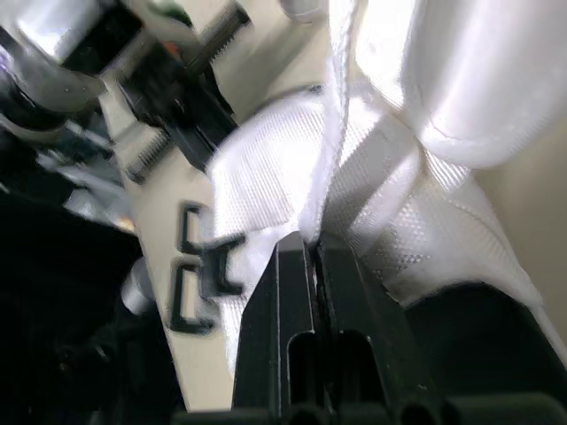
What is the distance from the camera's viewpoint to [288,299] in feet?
0.224

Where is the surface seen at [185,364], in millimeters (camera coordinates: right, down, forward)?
(-54, 82, 193)

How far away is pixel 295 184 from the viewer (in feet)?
0.393

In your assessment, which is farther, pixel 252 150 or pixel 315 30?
pixel 315 30

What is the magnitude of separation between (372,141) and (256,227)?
0.166ft

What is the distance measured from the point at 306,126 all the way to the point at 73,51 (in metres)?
0.112

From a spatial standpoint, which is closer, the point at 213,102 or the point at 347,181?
the point at 347,181

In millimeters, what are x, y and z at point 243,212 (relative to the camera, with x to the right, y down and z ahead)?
(-15, -2, 133)

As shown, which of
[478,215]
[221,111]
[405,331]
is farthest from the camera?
[221,111]

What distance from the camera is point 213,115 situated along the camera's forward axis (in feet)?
0.629

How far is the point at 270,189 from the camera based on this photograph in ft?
0.426

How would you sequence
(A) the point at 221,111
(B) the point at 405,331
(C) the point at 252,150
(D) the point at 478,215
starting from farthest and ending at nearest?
1. (A) the point at 221,111
2. (C) the point at 252,150
3. (D) the point at 478,215
4. (B) the point at 405,331

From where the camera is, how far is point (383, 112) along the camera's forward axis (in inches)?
4.17

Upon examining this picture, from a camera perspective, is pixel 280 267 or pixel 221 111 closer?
pixel 280 267

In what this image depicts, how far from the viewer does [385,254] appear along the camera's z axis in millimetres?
99

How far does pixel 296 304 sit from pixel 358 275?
1.5 cm

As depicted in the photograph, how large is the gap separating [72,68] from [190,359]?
0.158m

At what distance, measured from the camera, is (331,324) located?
63 millimetres

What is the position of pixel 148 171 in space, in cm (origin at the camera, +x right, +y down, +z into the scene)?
(-9.3, -3.2, 23.8)

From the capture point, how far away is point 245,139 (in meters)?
0.151

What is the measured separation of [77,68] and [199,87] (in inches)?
2.40

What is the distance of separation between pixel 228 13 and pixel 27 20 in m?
0.094

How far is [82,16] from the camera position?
0.474 feet
